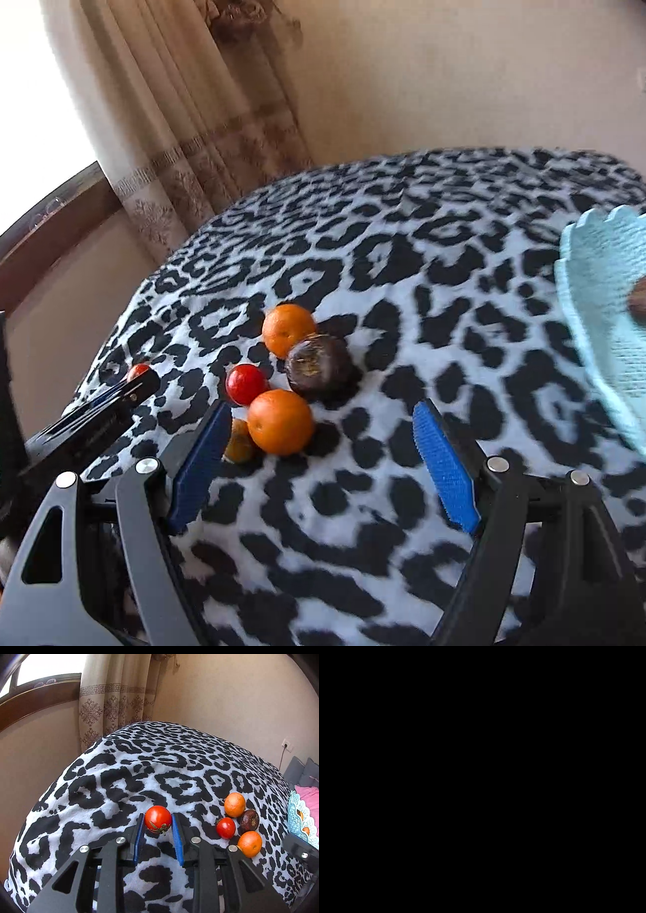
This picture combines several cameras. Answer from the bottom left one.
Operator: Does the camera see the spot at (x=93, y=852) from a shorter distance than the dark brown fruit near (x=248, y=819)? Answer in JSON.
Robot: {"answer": true}
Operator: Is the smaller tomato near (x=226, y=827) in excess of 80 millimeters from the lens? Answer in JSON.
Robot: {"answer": true}
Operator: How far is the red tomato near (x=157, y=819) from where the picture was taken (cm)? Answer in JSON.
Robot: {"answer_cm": 10.9}
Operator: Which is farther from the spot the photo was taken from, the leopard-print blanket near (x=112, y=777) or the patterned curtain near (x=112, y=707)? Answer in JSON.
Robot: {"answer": "patterned curtain"}
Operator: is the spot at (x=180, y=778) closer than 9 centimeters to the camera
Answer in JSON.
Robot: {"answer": false}
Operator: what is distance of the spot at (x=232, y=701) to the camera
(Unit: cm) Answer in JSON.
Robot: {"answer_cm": 77.7}
